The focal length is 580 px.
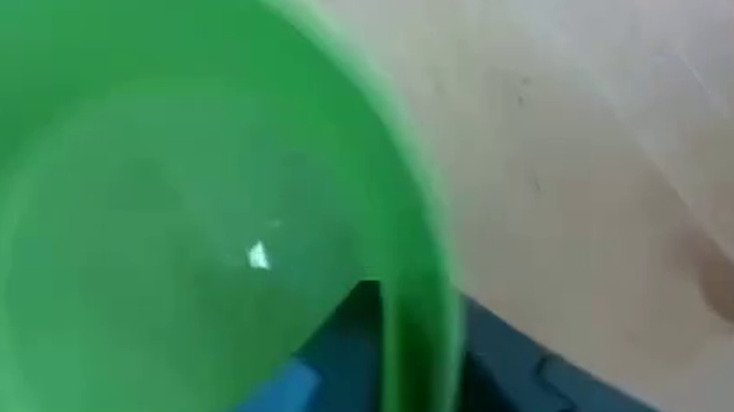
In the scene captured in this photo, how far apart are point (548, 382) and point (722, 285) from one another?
6.9 centimetres

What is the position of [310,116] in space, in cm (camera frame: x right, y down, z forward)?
(-1.2, -1.8, 11.8)

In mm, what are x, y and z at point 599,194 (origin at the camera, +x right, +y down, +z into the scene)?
(48, -2, 120)

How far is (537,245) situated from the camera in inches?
4.77

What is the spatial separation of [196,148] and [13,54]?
39 mm

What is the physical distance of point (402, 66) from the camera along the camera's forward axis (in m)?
0.128

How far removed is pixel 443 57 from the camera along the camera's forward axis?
127 mm

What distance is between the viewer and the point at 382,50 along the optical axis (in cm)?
12.9

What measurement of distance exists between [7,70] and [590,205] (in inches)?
4.76

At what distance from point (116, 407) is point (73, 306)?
2.4 cm

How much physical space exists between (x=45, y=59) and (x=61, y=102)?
11 millimetres

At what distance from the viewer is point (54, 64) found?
11.6 cm

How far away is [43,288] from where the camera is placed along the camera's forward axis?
12.6 cm

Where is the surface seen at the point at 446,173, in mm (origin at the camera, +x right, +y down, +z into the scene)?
(17, -7, 125)

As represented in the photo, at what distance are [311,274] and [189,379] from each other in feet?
0.115

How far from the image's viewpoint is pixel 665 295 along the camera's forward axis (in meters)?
0.117

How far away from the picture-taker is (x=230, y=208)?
0.404 feet

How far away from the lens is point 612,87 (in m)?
0.122
